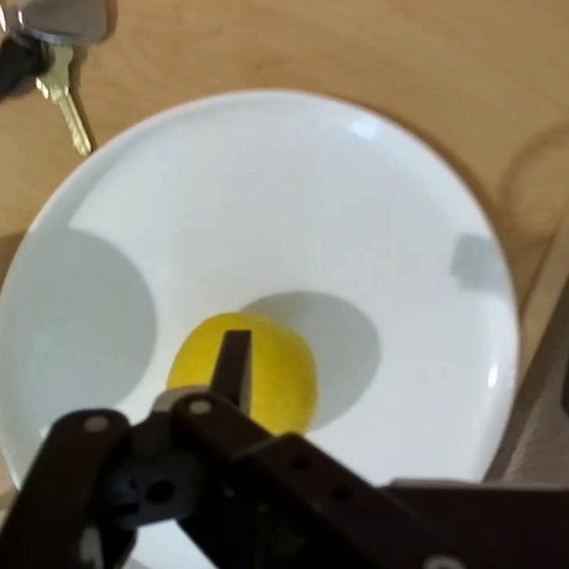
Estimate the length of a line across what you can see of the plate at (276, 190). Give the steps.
Actual size ≈ 25.6 cm
Opposite edges: (1, 292), (511, 284)
Size in the image = √((511 - 1)² + (292 - 284)²) = 510 px
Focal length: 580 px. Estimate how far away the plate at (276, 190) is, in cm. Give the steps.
Distance from the camera = focal length × actual size / size in the image = 580 × 25.6 / 510 = 29.1 cm
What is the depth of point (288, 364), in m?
0.247
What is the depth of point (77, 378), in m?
0.280
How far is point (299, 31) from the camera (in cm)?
28.4
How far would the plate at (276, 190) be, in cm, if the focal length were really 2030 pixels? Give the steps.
Distance from the camera = focal length × actual size / size in the image = 2030 × 25.6 / 510 = 101.9 cm
